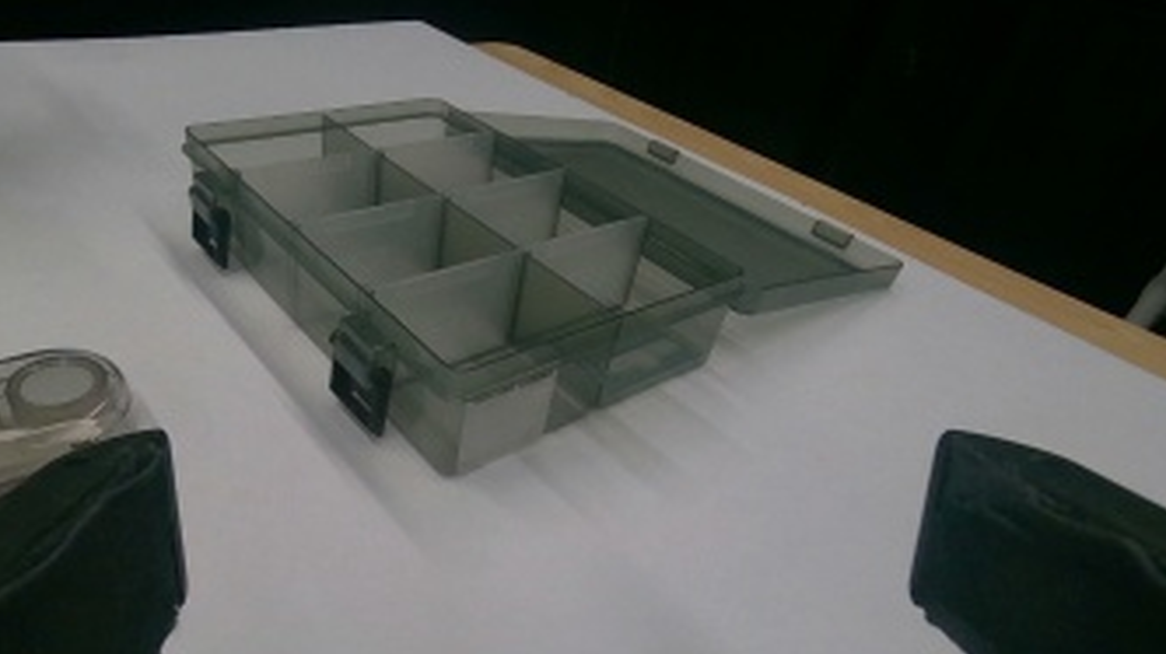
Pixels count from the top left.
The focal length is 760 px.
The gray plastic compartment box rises 4 centimeters from the tabletop.
